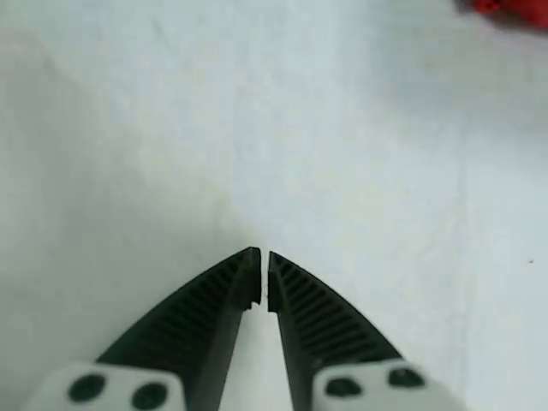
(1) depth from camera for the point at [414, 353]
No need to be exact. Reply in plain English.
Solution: Roughly 14 centimeters.
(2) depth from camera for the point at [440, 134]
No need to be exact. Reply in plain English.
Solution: Roughly 15 centimeters.
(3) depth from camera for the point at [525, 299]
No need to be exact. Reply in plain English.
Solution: Roughly 15 centimeters.
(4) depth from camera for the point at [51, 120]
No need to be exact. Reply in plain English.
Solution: Roughly 14 centimeters.
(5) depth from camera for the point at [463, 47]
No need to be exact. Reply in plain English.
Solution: Roughly 16 centimeters.
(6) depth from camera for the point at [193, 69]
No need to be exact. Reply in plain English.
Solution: Roughly 15 centimeters.
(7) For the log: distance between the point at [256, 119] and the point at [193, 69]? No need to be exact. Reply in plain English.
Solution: Estimated: 3 centimeters.
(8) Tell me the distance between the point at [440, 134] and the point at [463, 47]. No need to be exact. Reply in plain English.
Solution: Just about 4 centimeters.
